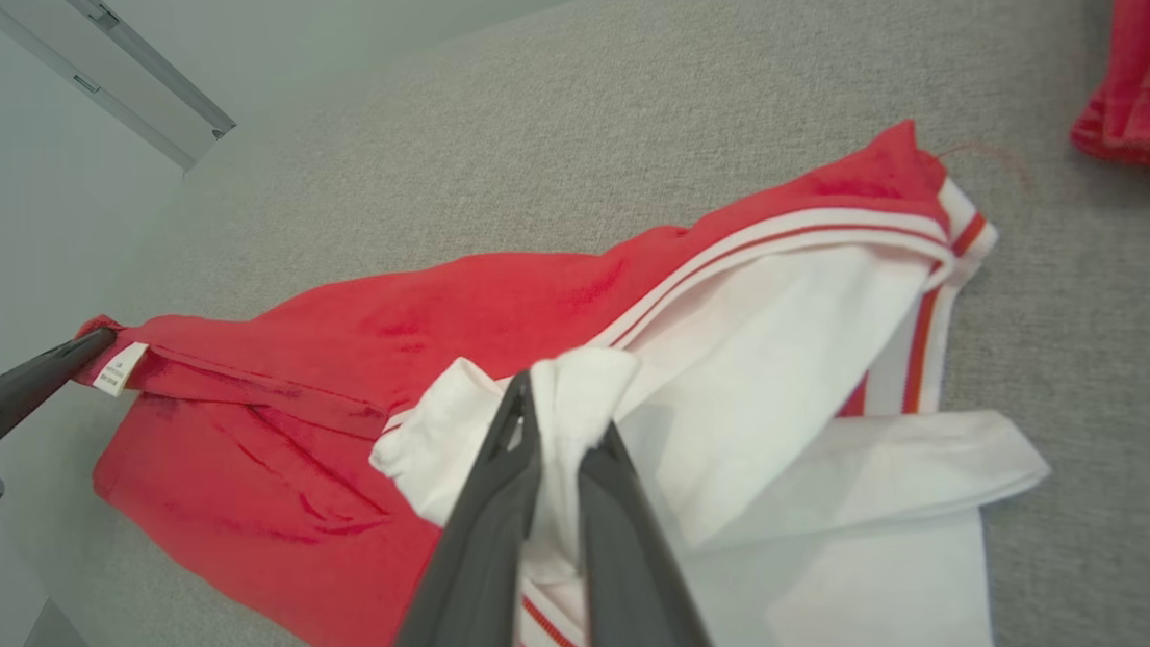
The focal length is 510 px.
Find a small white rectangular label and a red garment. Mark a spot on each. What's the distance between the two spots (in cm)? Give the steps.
Small white rectangular label: at (110, 382), depth ≈ 27.3 cm
Red garment: at (235, 470), depth ≈ 23.1 cm
Difference in the image plane ≈ 10.2 cm
Depth difference = 27.3 - 23.1 = 4.2 cm
Total distance = √(difference in the image plane² + depth difference²) = √(10.2² + 4.2²) = 11.0 cm
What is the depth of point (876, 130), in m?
0.162
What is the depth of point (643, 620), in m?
0.058
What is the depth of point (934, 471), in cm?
10.9
